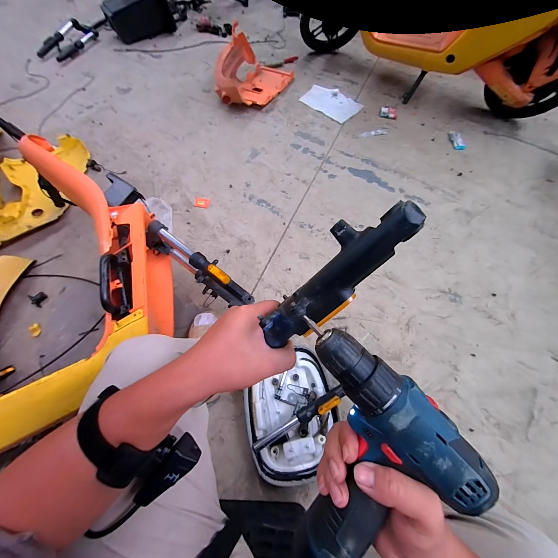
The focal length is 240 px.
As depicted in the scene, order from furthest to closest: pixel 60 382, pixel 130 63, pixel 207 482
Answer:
pixel 130 63
pixel 60 382
pixel 207 482

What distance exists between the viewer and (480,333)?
866mm

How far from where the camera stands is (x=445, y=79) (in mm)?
1398

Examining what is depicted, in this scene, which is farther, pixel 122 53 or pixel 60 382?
pixel 122 53

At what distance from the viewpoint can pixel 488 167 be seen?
3.856ft

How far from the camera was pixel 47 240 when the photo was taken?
3.147ft

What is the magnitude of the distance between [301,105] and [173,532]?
169.4cm

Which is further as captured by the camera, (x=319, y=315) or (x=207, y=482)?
(x=207, y=482)

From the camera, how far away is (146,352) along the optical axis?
333 mm

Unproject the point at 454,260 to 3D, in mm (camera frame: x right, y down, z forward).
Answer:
(707, -73, 973)

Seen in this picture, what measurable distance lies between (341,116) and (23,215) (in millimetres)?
1576

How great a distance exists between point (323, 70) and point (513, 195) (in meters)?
1.265

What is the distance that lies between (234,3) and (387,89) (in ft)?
4.779

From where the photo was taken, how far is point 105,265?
53.6 cm

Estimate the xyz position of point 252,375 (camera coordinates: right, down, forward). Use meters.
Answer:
(-0.026, 0.096, 0.240)

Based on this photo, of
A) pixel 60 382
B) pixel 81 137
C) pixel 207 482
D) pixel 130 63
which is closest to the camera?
pixel 207 482

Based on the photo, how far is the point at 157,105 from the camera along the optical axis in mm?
1353

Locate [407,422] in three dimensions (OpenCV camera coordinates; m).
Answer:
(0.103, 0.115, 0.193)

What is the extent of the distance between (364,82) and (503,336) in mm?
1517

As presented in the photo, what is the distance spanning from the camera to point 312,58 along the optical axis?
1541mm

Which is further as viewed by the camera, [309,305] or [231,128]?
[231,128]

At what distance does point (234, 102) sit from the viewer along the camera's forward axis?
1.276 meters

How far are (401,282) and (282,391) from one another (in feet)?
1.991
